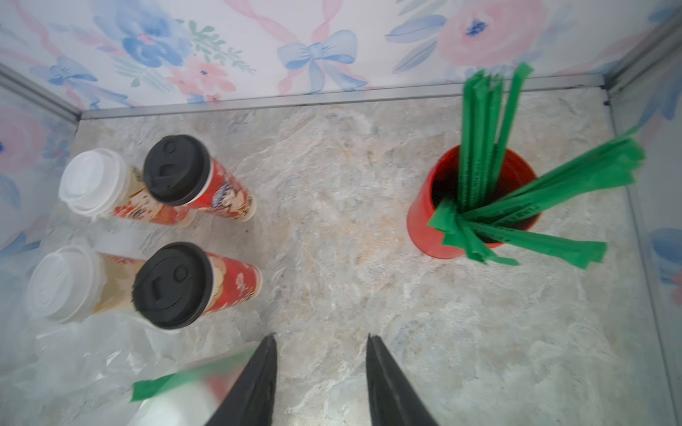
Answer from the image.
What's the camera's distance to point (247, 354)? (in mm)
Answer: 322 millimeters
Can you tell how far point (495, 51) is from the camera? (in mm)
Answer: 394 millimeters
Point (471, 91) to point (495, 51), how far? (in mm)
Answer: 287 millimeters
